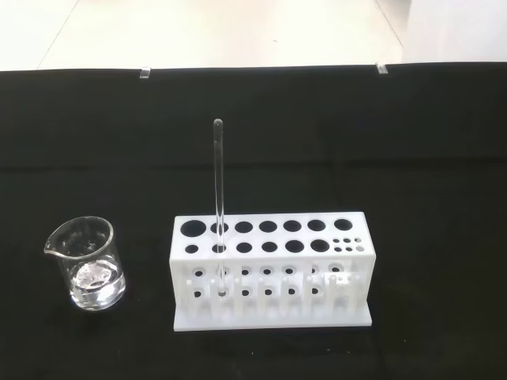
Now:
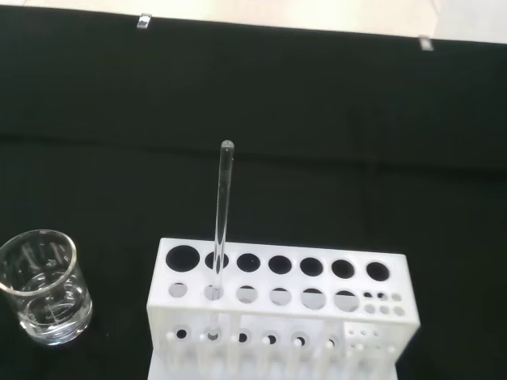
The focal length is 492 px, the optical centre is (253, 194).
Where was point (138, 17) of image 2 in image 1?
[140, 70]
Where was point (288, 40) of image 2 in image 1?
[266, 77]
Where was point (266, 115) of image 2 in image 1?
[252, 133]
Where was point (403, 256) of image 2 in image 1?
[362, 213]
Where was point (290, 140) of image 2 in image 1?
[273, 150]
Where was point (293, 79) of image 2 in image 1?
[272, 105]
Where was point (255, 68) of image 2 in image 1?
[240, 100]
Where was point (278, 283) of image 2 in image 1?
[267, 238]
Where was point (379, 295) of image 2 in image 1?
[345, 240]
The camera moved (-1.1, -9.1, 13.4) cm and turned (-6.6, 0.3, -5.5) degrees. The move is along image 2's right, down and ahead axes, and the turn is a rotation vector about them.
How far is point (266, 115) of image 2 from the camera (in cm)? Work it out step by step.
In image 1: (252, 133)
Lens distortion: small
Corrected for the turn = (252, 133) rotated by (6.6, -0.3, 5.5) degrees = (258, 75)
Shift in y = 75 - 115 = -40 px
Pixels from centre = 75 - 194 = -119 px
Depth = (focal length * move down - pixels from centre * move ahead) / shift = (492 * (-9.1) - (-119) * 13.4) / (-40) = (-4477.2 - (-1594.6)) / (-40) = -2882.6 / (-40) = 72.1 cm
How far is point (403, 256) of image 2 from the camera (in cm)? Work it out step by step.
In image 1: (362, 213)
Lens distortion: small
Corrected for the turn = (362, 213) rotated by (6.6, -0.3, 5.5) degrees = (360, 167)
Shift in y = 167 - 256 = -89 px
Pixels from centre = 167 - 194 = -27 px
Depth = (focal length * move down - pixels from centre * move ahead) / shift = (492 * (-9.1) - (-27) * 13.4) / (-89) = (-4477.2 - (-361.8)) / (-89) = -4115.4 / (-89) = 46.2 cm
